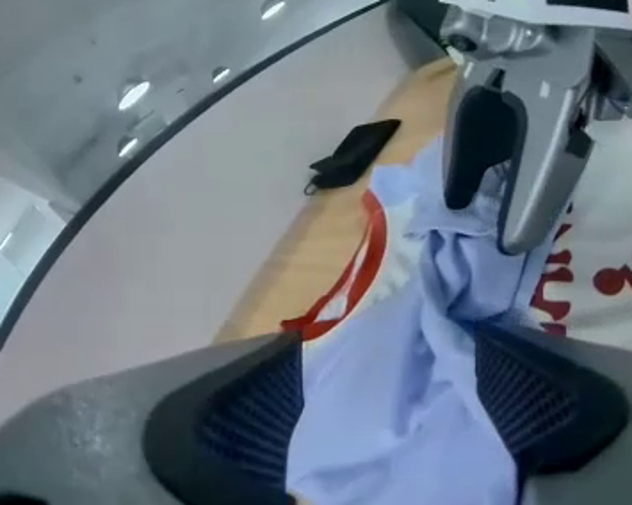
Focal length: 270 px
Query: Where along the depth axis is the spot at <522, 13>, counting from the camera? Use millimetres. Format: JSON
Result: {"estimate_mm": 52}
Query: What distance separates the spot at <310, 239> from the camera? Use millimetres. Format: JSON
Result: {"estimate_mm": 404}
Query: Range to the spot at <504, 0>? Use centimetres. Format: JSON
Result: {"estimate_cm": 6}
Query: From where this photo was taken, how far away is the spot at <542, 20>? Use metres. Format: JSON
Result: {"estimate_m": 0.05}
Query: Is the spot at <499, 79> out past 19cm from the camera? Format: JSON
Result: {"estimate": false}
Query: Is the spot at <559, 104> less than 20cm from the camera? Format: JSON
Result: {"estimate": true}
